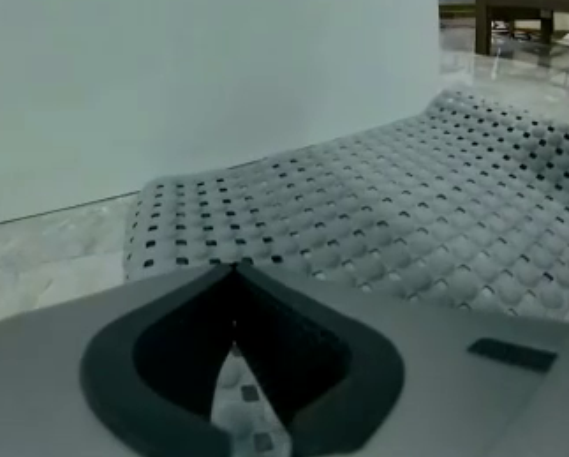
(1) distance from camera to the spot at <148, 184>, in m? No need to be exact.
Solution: 0.35 metres
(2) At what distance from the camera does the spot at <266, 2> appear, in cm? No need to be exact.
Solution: 26 centimetres
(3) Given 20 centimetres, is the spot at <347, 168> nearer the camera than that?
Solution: Nope
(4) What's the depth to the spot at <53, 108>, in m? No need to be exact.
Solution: 0.24 metres
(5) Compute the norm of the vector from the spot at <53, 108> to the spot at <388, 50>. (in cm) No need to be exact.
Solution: 52 centimetres
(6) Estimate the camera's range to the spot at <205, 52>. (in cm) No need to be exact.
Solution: 27 centimetres
